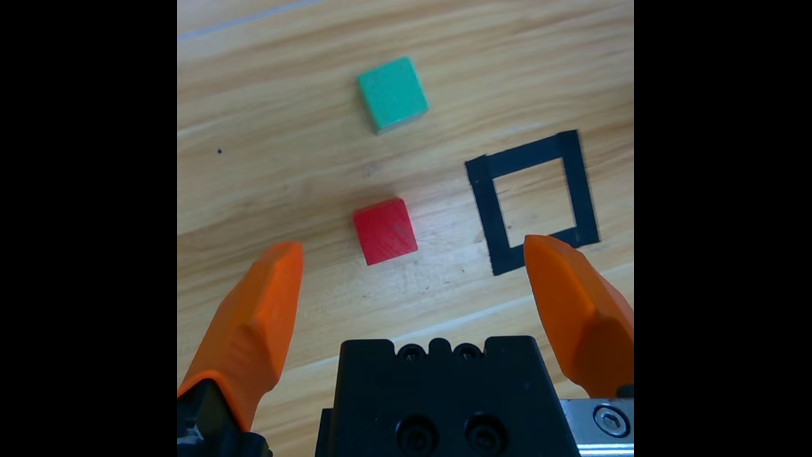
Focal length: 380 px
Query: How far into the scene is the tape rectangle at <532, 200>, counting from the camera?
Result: 0.32 m
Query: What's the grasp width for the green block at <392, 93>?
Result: 0.04 m
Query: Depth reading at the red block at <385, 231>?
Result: 0.27 m
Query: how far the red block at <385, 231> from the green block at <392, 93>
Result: 0.10 m
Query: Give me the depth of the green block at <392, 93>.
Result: 0.26 m
